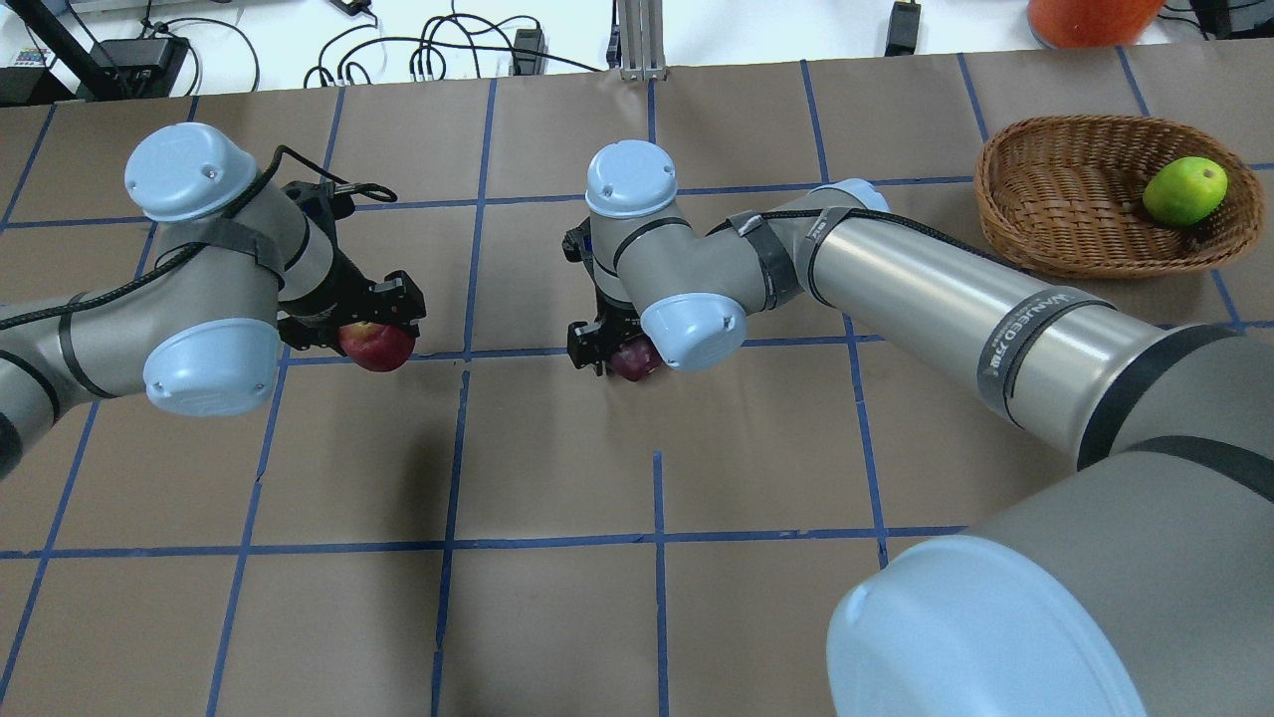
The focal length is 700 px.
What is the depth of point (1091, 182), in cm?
93.5
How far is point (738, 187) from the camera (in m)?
0.982
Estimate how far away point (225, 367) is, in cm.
44.1
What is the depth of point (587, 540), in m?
0.790
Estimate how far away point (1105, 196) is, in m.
0.915
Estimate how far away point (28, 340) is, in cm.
44.1
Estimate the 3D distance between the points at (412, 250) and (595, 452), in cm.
39.8
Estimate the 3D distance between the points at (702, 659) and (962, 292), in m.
0.497
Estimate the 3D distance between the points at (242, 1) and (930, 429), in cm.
141.5
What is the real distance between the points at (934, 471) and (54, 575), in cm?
102.2
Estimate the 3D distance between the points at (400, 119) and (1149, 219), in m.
1.059
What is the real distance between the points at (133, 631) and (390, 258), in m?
0.528
